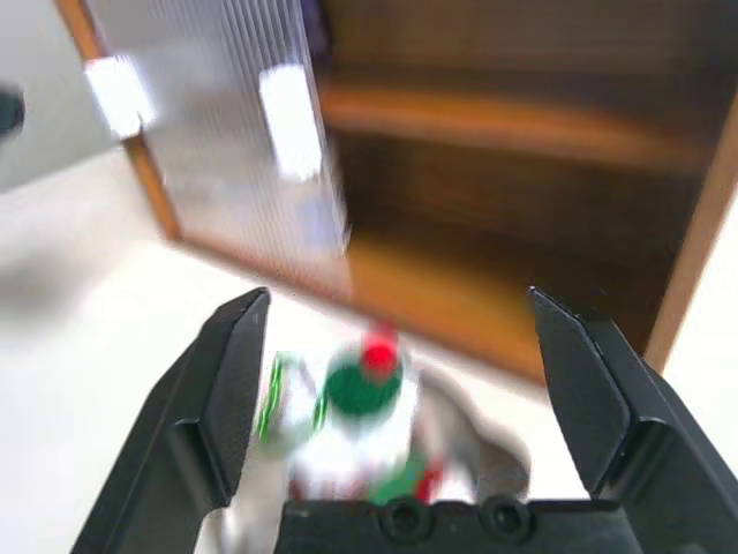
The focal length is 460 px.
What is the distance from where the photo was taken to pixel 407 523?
2.54 inches

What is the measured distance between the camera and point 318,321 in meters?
0.36

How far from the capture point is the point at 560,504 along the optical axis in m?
0.07

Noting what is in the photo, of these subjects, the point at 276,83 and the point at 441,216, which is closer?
the point at 276,83

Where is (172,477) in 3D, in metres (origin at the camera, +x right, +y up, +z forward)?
(-0.029, -0.031, 0.068)

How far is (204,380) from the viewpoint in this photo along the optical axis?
2.96 inches

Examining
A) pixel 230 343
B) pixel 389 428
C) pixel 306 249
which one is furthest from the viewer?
pixel 306 249

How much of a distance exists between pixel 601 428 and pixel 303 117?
0.822ft

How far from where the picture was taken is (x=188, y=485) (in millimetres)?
73

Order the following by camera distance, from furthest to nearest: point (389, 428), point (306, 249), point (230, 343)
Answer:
1. point (306, 249)
2. point (389, 428)
3. point (230, 343)

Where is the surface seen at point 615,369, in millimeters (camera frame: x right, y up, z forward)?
(43, -16, 76)

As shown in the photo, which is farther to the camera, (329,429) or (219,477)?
(329,429)

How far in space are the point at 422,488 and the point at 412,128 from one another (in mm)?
191

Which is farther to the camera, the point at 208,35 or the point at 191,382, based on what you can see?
the point at 208,35

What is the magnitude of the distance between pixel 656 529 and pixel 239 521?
0.21m

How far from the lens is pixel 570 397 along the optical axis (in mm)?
89

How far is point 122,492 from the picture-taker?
61 mm

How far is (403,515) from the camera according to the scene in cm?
6.5

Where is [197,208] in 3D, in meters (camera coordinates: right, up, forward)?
(-0.154, 0.063, 0.423)

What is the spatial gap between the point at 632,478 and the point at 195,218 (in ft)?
1.40

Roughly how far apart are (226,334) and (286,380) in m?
0.13

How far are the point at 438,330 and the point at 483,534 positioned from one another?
27.1 cm

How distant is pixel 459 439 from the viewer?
254 millimetres
